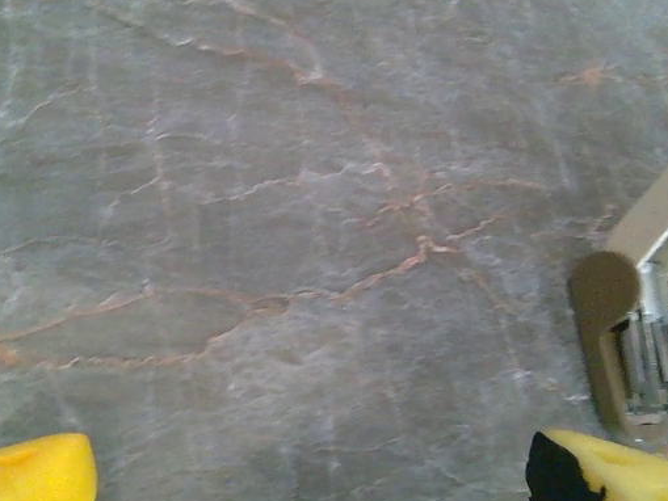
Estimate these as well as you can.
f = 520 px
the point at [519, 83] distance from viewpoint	9 inches.
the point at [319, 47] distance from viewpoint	7 inches.
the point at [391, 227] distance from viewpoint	7 inches.
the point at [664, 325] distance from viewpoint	7 inches.
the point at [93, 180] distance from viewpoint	5 inches.
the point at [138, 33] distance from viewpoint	6 inches.
